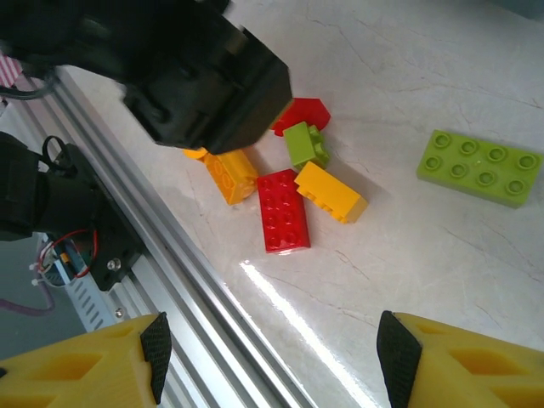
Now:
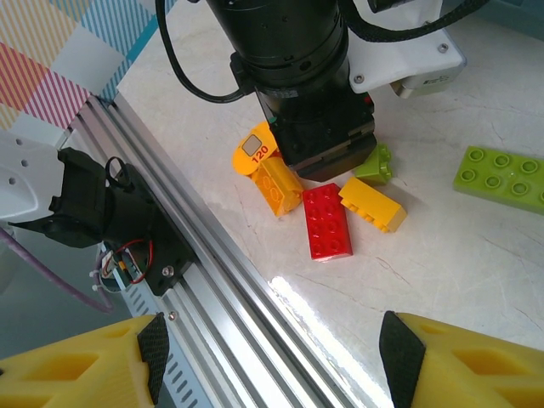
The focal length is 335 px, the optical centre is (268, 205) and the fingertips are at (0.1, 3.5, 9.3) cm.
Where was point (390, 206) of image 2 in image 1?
[349, 196]
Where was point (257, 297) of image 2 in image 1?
[211, 292]
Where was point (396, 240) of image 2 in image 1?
[356, 232]
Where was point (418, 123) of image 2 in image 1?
[382, 103]
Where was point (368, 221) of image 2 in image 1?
[326, 211]
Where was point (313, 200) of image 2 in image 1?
[268, 187]
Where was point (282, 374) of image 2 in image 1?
[237, 373]
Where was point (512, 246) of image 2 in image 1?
[475, 240]
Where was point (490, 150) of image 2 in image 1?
[457, 136]
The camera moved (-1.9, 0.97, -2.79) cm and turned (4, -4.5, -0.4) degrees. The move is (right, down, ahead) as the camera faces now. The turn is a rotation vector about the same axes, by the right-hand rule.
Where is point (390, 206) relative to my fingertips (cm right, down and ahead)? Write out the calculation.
In image 1: (349, 196)
Lens distortion: small
Without the rotation = (349, 196) rotated by (-4, 4.5, 0.4) degrees = (377, 220)
Parallax in y = 220 - 206 = 14 px
Pixels from centre = 220 - 205 = 15 px
Depth = (focal length × move down - pixels from centre × move ahead) / parallax = (335 × 0.97 - 15 × (-2.79)) / 14 = (324.95 - (-41.85)) / 14 = 366.8 / 14 = 26.2 cm
Right of the camera = (x - centre x) × depth / focal length = (390 - 268) × 26.2 / 335 = 9.5 cm
Down from the camera = (y - centre y) × depth / focal length = (206 - 205) × 26.2 / 335 = 0.1 cm
From the fingertips = (right, down, depth) - fingertips = (9.5, 0.1, 26.2) - (0.1, 3.5, 9.3) = (9.4, -3.4, 16.9) cm
Is that point where the fingertips would close? no
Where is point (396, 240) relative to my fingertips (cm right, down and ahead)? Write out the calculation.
In image 1: (356, 232)
Lens distortion: small
Without the rotation = (356, 232) rotated by (-4, 4.5, 0.4) degrees = (385, 257)
Parallax in y = 257 - 240 = 17 px
Pixels from centre = 257 - 205 = 52 px
Depth = (focal length × move down - pixels from centre × move ahead) / parallax = (335 × 0.97 - 52 × (-2.79)) / 17 = (324.95 - (-145.08)) / 17 = 470.03 / 17 = 27.6 cm
Right of the camera = (x - centre x) × depth / focal length = (396 - 268) × 27.6 / 335 = 10.5 cm
Down from the camera = (y - centre y) × depth / focal length = (240 - 205) × 27.6 / 335 = 2.9 cm
From the fingertips = (right, down, depth) - fingertips = (10.5, 2.9, 27.6) - (0.1, 3.5, 9.3) = (10.4, -0.6, 18.3) cm
Is that point where the fingertips would close? no
